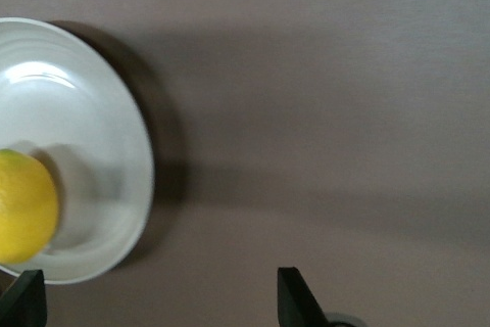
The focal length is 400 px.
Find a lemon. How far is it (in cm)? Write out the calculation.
Location: (7, 201)
Edge pixels: (7, 149), (7, 263)
Apparent size = 263 - 149 = 114 px
Real size: about 7.9 cm
Distance = focal length * real size / apparent size = 400 * 7.9 / 114 = 27.7 cm
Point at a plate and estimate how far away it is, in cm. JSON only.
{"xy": [14, 84], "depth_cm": 29.5}
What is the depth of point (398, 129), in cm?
23.0
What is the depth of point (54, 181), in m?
0.30
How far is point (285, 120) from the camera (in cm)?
24.8
